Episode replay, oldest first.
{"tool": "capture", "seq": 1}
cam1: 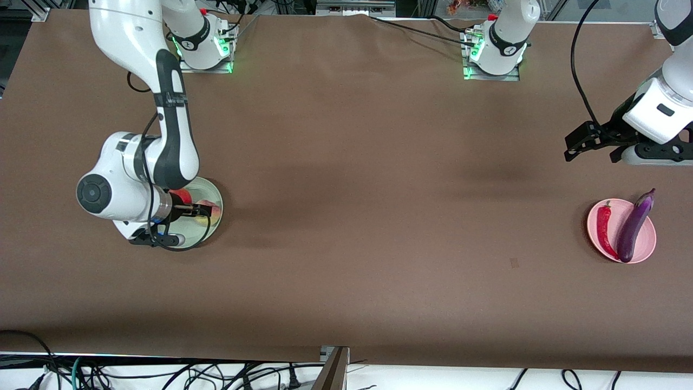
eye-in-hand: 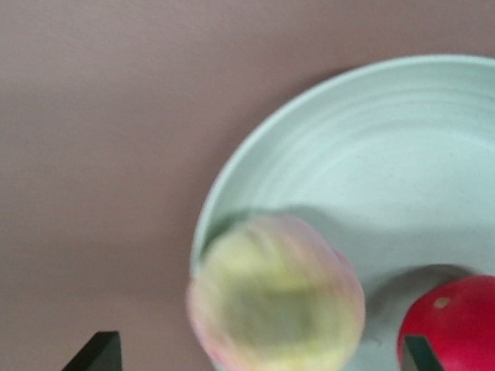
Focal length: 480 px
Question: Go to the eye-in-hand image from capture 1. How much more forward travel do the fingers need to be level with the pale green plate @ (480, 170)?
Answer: 7.9 centimeters

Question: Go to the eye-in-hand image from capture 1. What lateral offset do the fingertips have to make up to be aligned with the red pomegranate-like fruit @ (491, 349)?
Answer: 9.2 centimeters to the right

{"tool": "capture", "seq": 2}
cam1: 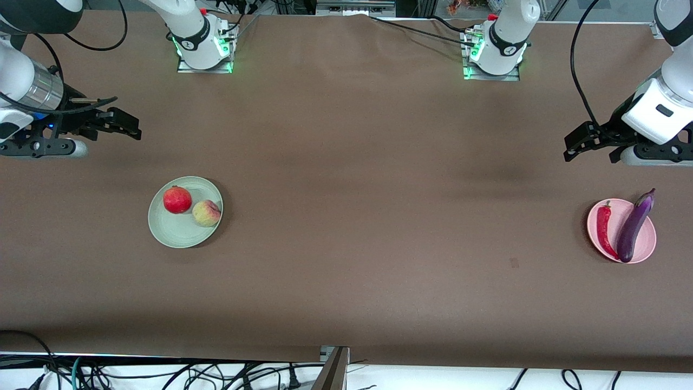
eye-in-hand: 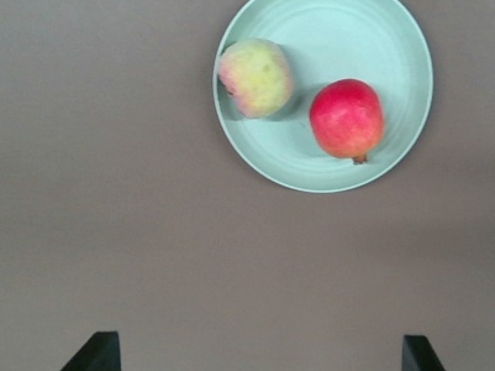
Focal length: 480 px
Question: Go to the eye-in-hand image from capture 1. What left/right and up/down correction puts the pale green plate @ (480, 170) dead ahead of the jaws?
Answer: 10.3 centimeters to the right, 5.2 centimeters up

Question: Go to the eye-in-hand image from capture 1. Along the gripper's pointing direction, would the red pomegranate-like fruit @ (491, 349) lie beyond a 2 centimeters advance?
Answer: yes

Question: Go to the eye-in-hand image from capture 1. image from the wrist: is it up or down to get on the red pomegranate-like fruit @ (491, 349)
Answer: down

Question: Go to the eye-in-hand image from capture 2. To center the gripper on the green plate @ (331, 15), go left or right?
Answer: right

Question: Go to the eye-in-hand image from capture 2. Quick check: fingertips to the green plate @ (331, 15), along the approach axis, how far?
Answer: 35.5 centimeters

